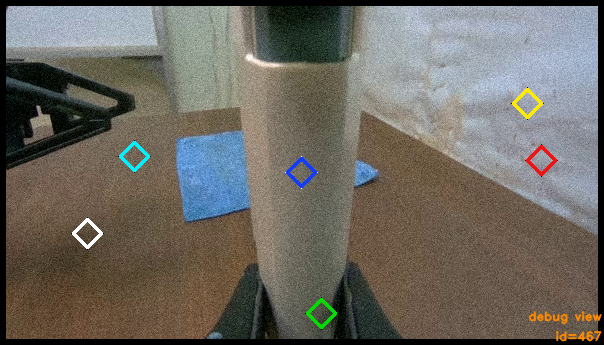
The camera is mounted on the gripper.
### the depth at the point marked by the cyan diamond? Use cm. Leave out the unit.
58

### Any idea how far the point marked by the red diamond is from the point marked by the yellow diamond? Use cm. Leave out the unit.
9

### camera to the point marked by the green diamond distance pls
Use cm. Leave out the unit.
8

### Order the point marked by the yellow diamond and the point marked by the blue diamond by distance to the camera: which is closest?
point marked by the blue diamond

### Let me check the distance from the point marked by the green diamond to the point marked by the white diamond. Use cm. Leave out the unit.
41

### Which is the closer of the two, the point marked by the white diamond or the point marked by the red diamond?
point marked by the white diamond

